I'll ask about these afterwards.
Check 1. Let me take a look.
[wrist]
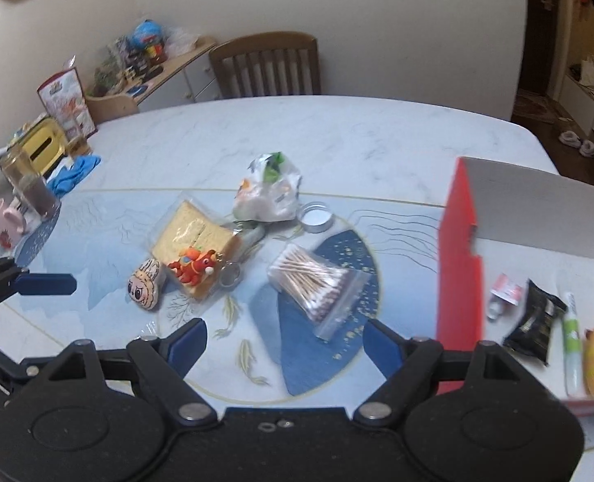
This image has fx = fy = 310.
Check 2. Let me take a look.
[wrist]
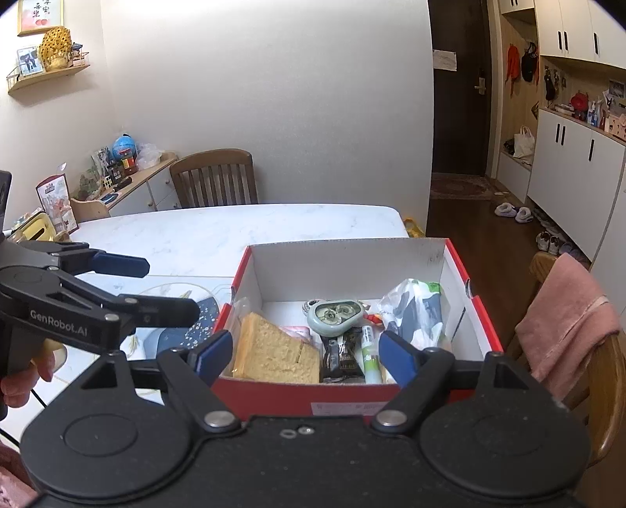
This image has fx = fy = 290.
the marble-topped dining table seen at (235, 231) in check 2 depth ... 654 millimeters.
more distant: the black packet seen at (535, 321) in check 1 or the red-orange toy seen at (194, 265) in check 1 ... The red-orange toy.
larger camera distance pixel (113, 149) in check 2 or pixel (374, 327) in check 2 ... Pixel (113, 149) in check 2.
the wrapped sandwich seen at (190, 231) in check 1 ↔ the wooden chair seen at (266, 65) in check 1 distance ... 1054 millimeters.
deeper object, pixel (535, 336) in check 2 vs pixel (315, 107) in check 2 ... Pixel (315, 107) in check 2.
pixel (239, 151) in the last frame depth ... 1221 millimeters.
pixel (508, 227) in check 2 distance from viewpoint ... 1884 millimeters.
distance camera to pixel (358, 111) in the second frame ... 1143 millimeters.
